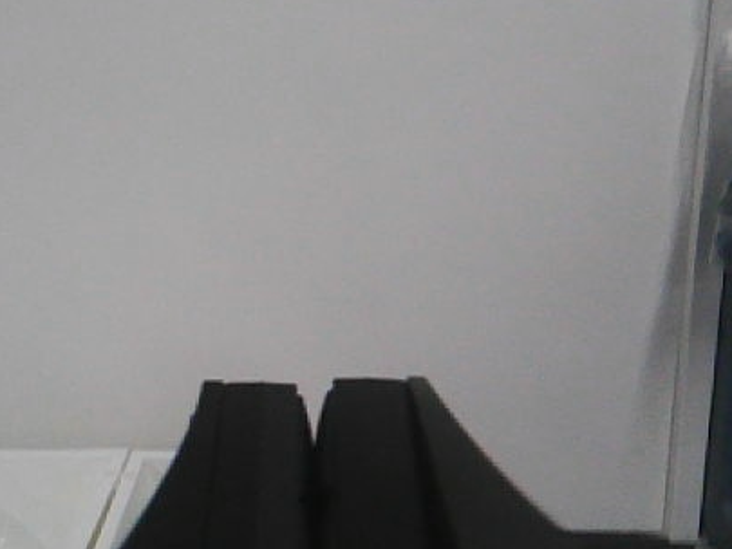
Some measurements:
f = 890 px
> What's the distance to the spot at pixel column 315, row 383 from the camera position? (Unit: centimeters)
76.4 cm
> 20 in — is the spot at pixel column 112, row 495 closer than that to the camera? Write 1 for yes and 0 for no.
0
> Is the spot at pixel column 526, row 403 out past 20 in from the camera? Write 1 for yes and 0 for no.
1
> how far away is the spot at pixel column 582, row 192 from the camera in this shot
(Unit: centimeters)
71.6 cm
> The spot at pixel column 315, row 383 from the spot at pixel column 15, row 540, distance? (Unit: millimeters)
267 mm
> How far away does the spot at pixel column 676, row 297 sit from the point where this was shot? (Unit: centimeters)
74.5 cm
